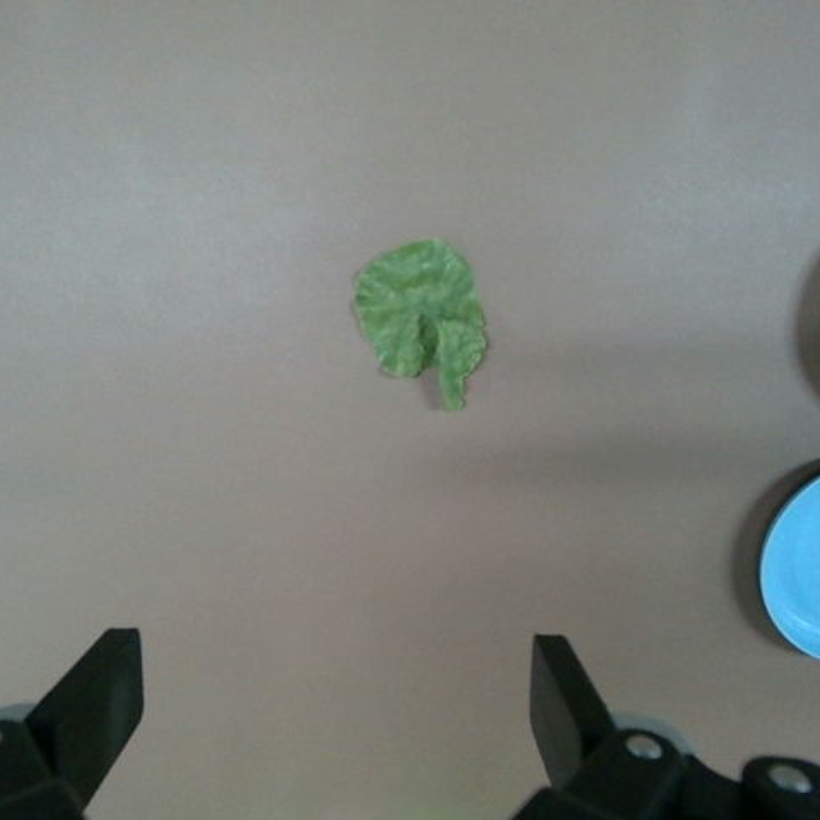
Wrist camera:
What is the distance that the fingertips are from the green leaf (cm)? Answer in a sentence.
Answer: Measured at the fingertips, my distance to the green leaf is 41.9 cm.
